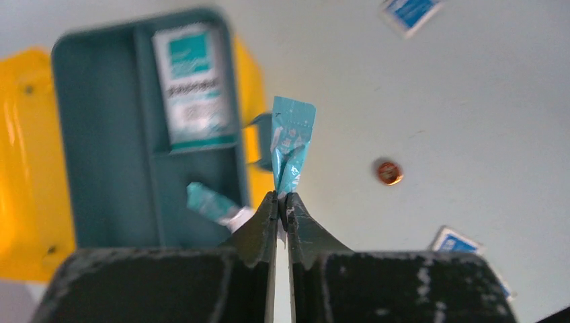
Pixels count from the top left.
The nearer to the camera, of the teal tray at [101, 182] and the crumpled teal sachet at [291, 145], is the crumpled teal sachet.
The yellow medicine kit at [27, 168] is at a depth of 12 inches.
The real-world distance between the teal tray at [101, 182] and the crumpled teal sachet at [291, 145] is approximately 8 inches.
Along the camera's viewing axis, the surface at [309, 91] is 13 inches out.
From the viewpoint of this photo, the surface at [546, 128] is 12 inches away.
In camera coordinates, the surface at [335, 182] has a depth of 13 inches.
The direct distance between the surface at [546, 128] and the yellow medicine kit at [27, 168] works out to 22 inches.
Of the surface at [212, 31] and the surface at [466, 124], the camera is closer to the surface at [212, 31].
